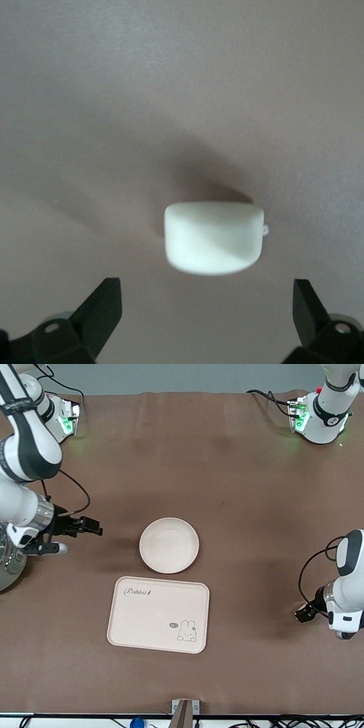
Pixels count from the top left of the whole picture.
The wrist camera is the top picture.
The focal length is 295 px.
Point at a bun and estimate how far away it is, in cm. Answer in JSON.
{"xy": [215, 237], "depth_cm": 17.5}
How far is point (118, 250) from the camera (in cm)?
21.1
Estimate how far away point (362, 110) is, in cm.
19.3
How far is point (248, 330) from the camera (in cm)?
23.2
